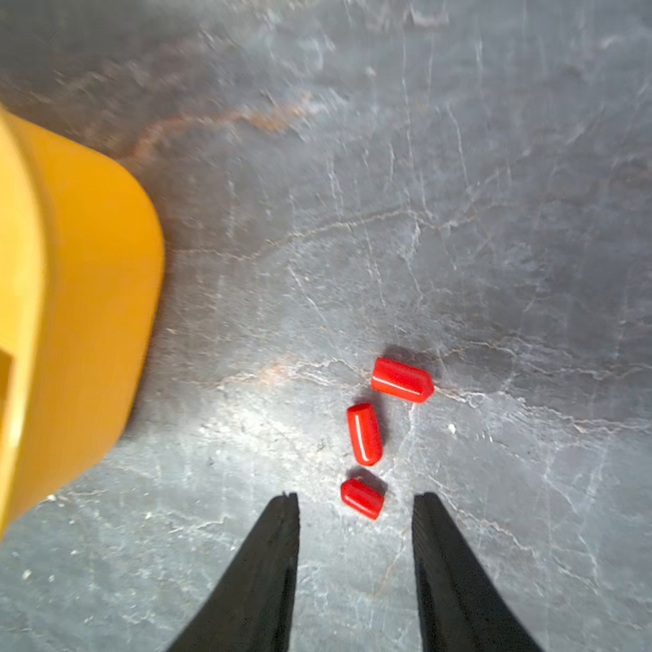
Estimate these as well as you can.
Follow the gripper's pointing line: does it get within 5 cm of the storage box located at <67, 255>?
no
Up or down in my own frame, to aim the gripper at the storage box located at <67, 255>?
up
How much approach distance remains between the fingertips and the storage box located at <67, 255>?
44 mm
